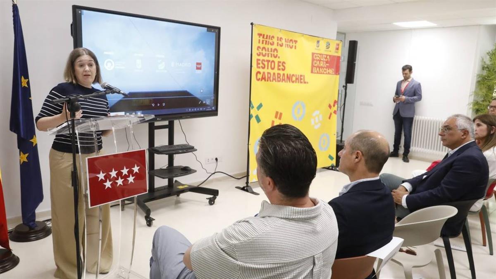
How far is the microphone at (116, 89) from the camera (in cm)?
188.2
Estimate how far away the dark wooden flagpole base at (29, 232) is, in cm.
292.2
